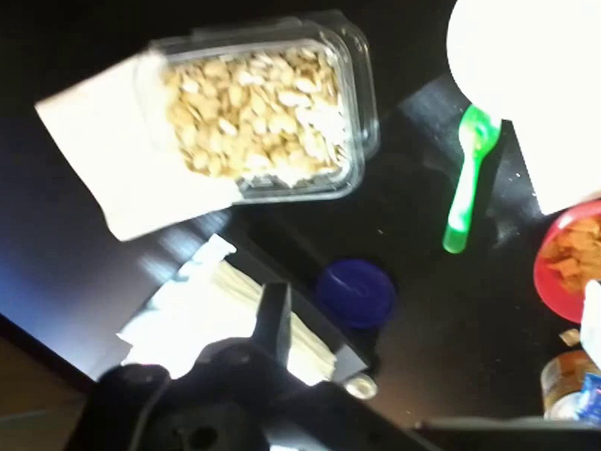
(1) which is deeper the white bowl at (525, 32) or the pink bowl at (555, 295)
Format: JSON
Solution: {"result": "pink bowl"}
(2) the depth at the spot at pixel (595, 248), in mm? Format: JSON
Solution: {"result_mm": 479}
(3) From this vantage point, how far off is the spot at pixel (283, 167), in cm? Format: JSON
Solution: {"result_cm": 49.8}
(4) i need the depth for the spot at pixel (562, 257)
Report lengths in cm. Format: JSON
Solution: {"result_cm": 50.0}
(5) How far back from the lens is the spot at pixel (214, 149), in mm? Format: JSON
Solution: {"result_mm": 507}
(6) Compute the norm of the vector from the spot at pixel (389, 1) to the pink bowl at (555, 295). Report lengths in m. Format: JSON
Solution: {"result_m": 0.311}
